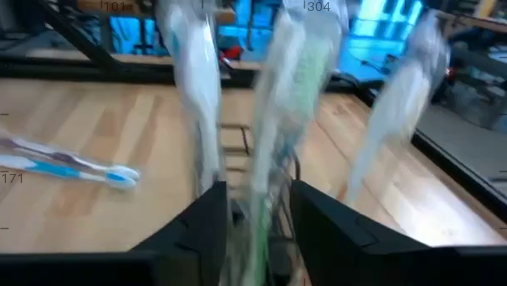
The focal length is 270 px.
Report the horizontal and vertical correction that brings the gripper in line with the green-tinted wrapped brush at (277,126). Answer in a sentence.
Getting the TCP in line with the green-tinted wrapped brush at (277,126) takes 0.2 inches to the right and 1.0 inches up.

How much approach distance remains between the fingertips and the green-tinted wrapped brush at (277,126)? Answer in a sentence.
The approach depth from the fingertips to the green-tinted wrapped brush at (277,126) is about 0.4 inches.

